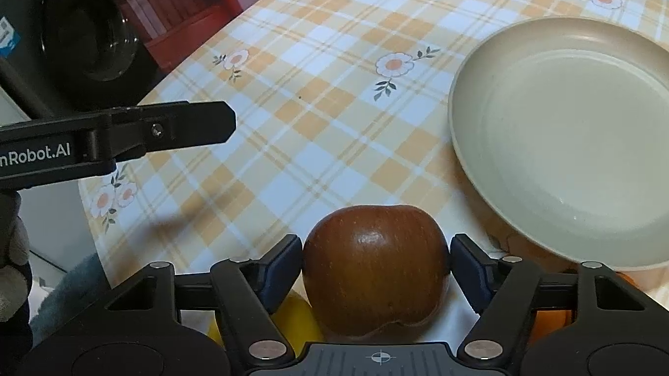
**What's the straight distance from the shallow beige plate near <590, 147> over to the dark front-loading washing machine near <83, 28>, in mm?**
1238

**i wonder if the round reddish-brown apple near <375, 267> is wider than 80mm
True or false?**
False

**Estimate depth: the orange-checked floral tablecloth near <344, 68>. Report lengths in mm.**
298

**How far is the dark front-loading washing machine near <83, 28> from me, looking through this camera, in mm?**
794

